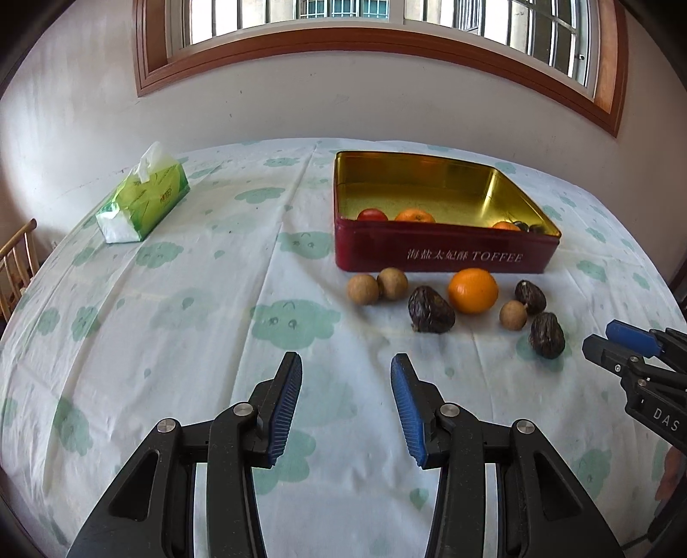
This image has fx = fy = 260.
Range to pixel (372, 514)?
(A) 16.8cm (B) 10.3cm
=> B
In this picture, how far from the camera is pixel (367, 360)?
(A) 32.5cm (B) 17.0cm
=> B
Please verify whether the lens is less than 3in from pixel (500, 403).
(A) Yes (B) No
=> B
